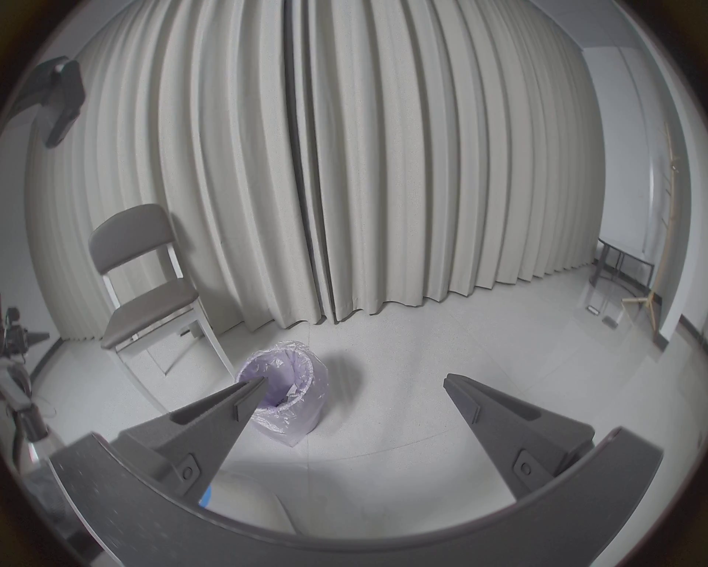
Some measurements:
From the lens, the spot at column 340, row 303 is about 99.7 centimeters away.
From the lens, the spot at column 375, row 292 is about 102.7 centimeters away.
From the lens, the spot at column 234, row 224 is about 79.1 centimeters away.
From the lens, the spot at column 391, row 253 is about 98.8 centimeters away.
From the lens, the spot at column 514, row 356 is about 68.1 centimeters away.
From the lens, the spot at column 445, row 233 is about 91.9 centimeters away.
